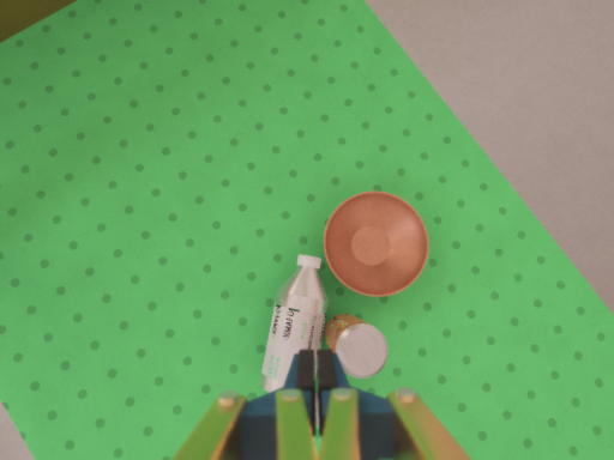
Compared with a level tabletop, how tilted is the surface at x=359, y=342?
0 deg
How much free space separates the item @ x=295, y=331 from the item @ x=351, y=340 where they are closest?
0.5 centimeters
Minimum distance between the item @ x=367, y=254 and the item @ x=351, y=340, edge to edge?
3.0 centimeters
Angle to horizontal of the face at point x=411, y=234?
40 deg
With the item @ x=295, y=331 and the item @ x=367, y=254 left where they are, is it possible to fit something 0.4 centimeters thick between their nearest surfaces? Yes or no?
yes
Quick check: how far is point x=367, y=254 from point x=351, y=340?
16.8 centimeters
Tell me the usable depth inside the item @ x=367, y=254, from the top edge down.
3.3 centimeters
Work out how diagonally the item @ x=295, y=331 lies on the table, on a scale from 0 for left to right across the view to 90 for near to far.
80 deg
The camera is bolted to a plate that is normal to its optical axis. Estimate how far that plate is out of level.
9 deg
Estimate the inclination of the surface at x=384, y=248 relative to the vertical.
88 deg
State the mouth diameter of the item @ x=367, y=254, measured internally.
13.3 centimeters
